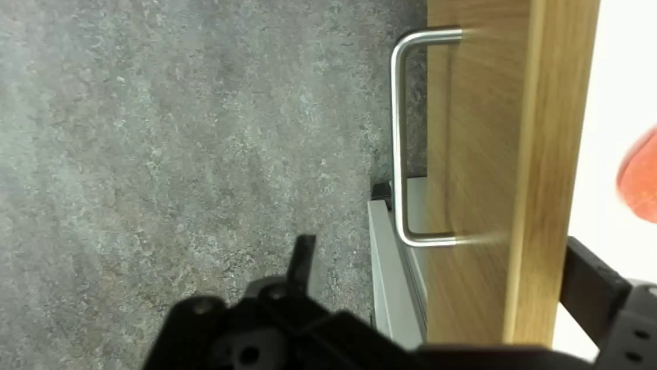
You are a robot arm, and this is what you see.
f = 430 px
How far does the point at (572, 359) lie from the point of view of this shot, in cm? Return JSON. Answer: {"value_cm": 9.0}
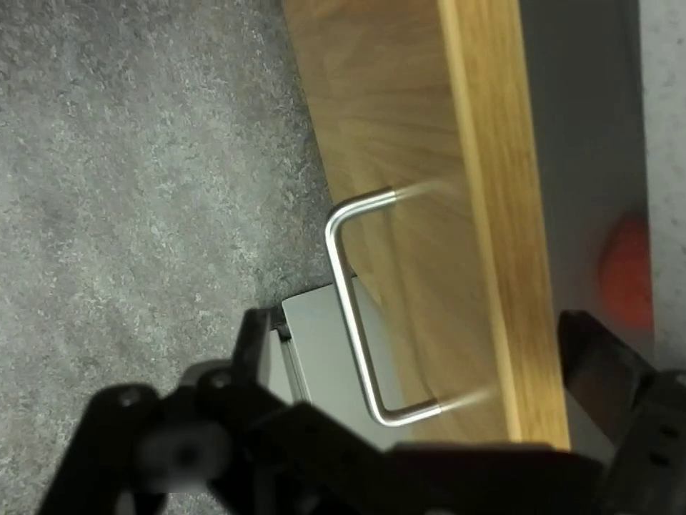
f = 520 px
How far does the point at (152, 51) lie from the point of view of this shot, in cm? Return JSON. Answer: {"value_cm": 85.7}
